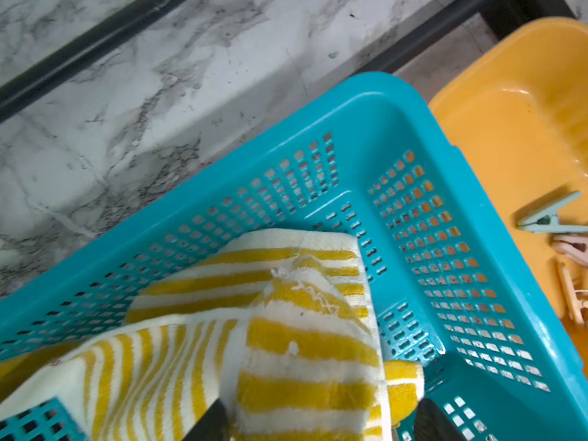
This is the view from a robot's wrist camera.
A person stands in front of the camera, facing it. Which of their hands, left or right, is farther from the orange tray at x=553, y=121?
Right
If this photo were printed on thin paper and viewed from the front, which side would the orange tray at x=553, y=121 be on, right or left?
Right
